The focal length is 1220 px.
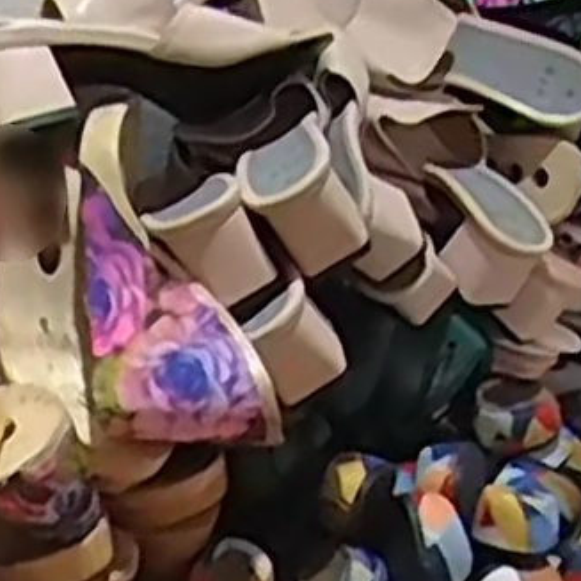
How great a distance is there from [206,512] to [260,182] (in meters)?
0.199

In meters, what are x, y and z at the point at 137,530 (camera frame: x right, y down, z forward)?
(-0.089, 0.139, 0.706)

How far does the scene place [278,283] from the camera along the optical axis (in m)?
0.678

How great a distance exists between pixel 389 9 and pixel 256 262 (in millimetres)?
276

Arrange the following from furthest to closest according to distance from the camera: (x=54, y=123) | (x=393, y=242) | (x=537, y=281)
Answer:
(x=537, y=281) > (x=393, y=242) > (x=54, y=123)

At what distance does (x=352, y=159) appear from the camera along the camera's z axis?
0.729 metres

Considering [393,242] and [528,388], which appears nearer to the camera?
[393,242]

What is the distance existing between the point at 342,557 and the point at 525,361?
225 mm

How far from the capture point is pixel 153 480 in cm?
69.9

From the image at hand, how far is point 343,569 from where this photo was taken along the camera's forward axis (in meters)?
0.742

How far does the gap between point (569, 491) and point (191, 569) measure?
0.276 metres

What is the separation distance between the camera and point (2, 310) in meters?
0.695

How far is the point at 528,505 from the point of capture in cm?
76.1

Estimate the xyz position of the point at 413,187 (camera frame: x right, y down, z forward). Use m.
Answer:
(0.084, -0.071, 0.841)

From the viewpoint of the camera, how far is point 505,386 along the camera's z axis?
0.872 m

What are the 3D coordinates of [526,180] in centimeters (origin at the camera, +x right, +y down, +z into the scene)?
(16.5, -7.7, 85.6)

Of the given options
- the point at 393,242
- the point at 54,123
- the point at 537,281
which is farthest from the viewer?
the point at 537,281

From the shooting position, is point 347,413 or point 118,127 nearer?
point 118,127

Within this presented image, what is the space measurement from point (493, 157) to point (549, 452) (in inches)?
8.39

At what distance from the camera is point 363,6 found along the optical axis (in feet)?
2.842

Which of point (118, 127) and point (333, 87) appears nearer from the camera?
point (118, 127)

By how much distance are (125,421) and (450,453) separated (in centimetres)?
24.6

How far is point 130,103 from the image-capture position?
719 mm
